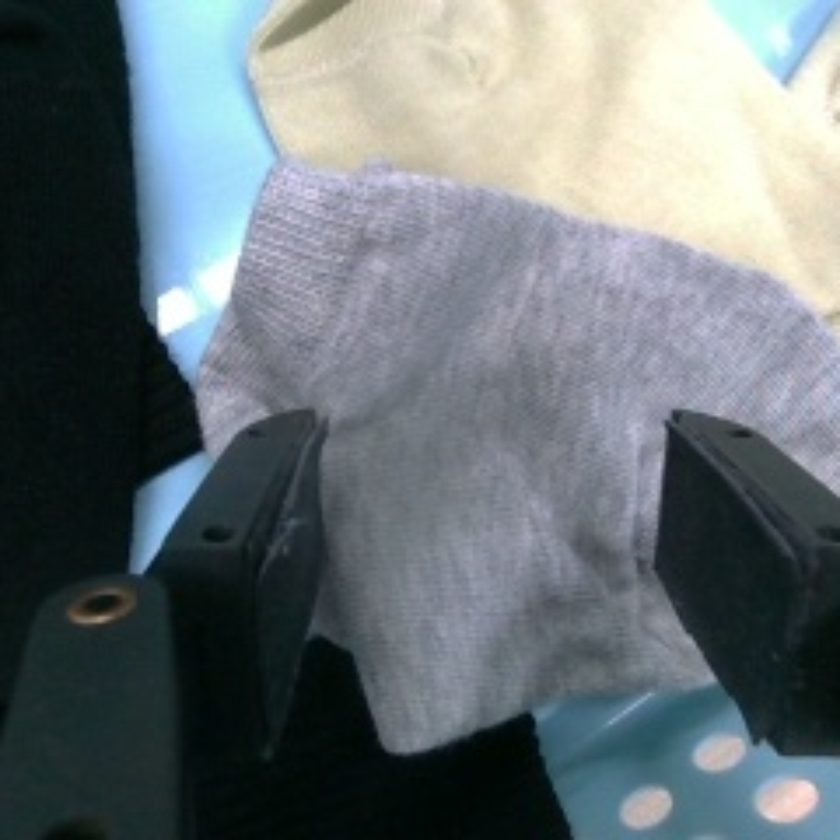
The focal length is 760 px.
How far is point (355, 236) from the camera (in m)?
0.094
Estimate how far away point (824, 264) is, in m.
0.132
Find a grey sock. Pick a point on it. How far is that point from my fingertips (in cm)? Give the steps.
Where the fingertips would meet: at (485, 471), depth: about 11.4 cm
Grey sock: at (495, 334), depth: about 11.4 cm
Ahead = object depth - fingertip depth = 11.4 - 11.4 = 0.0 cm
Right of the fingertips: about 0.2 cm
Down from the fingertips: about -2.0 cm
Total distance = sqrt(ahead^2 + right^2 + down^2) = sqrt(0.0^2 + 0.2^2 + (-2.0)^2) = 2.0 cm
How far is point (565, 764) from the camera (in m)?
0.130
